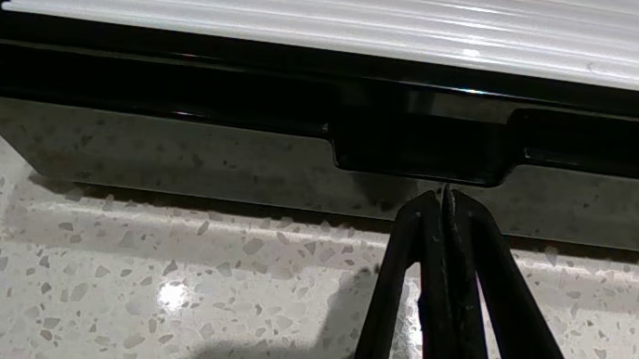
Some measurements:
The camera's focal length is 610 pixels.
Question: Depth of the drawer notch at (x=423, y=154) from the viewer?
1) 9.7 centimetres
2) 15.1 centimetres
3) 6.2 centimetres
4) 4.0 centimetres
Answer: 2

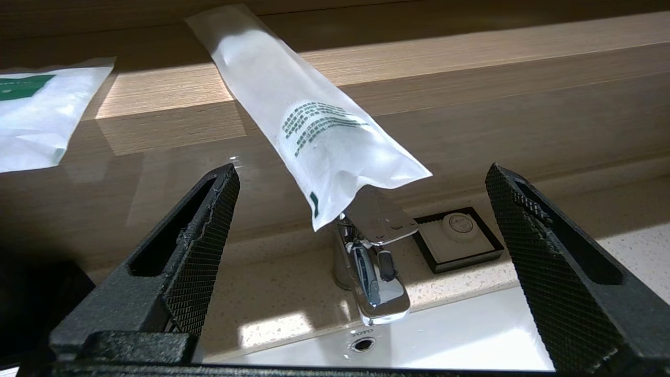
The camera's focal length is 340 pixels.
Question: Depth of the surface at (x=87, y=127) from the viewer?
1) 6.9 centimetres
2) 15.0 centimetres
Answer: 2

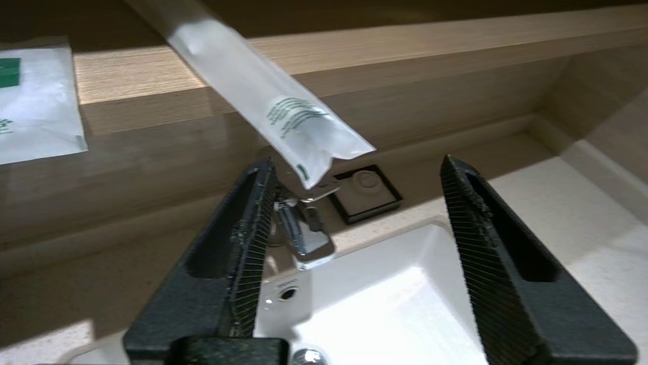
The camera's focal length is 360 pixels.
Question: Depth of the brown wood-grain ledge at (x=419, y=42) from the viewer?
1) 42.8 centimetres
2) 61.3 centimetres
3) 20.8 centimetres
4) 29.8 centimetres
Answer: 4

